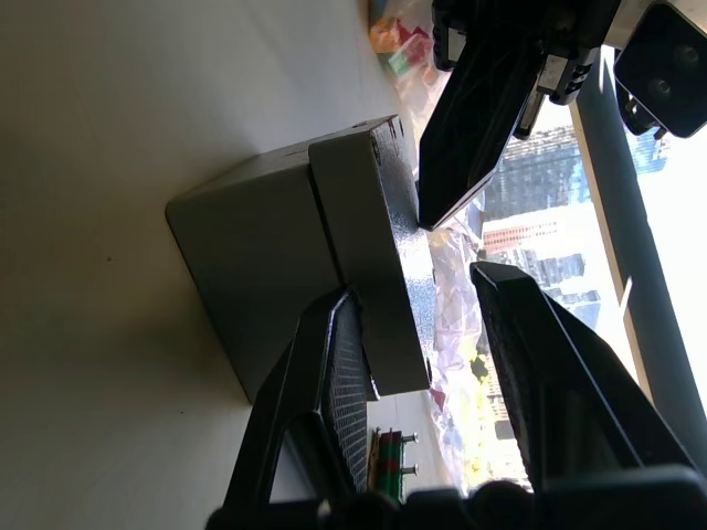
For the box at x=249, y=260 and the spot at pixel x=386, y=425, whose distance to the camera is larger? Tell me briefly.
Probably the spot at pixel x=386, y=425.
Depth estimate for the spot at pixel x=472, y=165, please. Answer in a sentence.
I'd estimate 14.0 centimeters.
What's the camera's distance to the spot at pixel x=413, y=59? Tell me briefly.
About 37.7 centimeters from the camera.
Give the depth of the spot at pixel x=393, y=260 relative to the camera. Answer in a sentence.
I'd estimate 10.0 centimeters.
